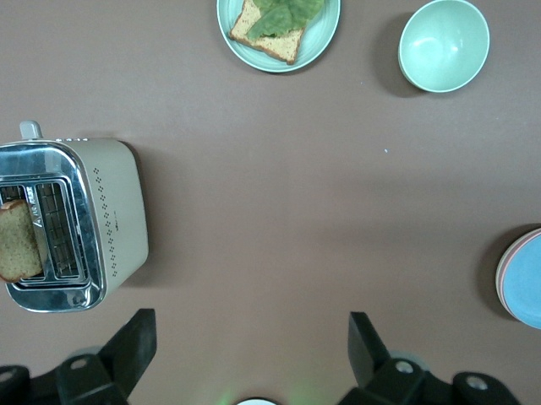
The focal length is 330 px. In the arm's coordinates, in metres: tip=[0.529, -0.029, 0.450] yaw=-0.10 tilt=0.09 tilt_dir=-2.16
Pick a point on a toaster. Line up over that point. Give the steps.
Toaster: pixel (77, 224)
Where the gripper would land: (278, 198)
Error right in the picture ≈ -0.275 m
Error up in the picture ≈ -0.008 m
Picture right, in the arm's axes = (cos(yaw), sin(yaw)) = (cos(-0.10), sin(-0.10)) = (0.995, -0.100)
Picture up, in the arm's axes = (-sin(yaw), cos(yaw)) = (0.100, 0.995)
Move = error right × picture right + error up × picture up = -0.275 × (0.995, -0.100) + (-0.008) × (0.100, 0.995) = (-0.274, 0.020) m
Goal = tip + move = (0.529, -0.029) + (-0.274, 0.020) = (0.255, -0.009) m
Length of the move = √((-0.274)² + 0.020²) = 0.275 m
Already lined up (within 0.02 m)? 0.275 ≥ 0.02, so no
